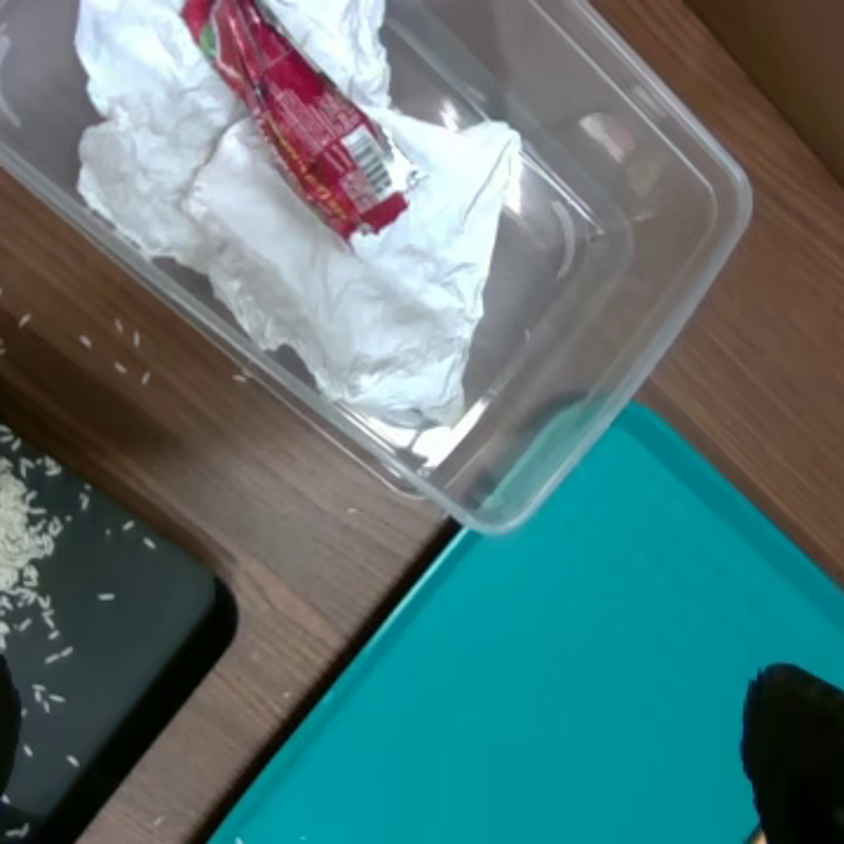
From the tips of the fingers, how far forward along the approach axis is the black tray @ x=151, y=636?
A: 0.219 m B: 0.108 m
A: 0.219 m

Are my finger tips less than 0.7 m off from the red wrapper @ x=343, y=165?
A: Yes B: No
A: Yes

What lateral correction lines the TCP up with the black tray @ x=151, y=636?
A: 0.115 m to the right B: 0.115 m to the left
B: 0.115 m to the left

